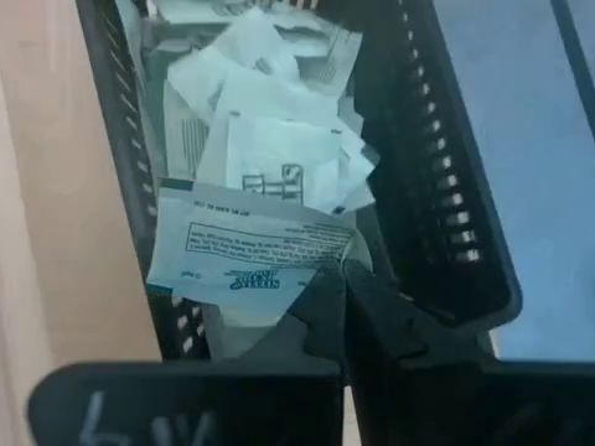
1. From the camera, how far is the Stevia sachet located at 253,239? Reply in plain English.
Looking through the camera, the Stevia sachet located at 253,239 is about 4.4 inches away.
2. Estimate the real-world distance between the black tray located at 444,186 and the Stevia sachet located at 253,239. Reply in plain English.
The Euclidean distance from the black tray located at 444,186 to the Stevia sachet located at 253,239 measures 3.0 inches.
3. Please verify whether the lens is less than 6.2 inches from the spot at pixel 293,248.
Yes
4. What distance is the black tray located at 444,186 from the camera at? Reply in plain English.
From where the picture was taken, the black tray located at 444,186 is about 5.7 inches away.
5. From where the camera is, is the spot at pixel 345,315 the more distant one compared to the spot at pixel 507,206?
No
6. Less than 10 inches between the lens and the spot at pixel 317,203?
Yes
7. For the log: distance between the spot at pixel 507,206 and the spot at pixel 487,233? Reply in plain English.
The vector from the spot at pixel 507,206 to the spot at pixel 487,233 has a length of 47.8 inches.
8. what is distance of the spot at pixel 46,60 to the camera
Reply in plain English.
Seen from the camera, the spot at pixel 46,60 lies at a depth of 6.2 inches.
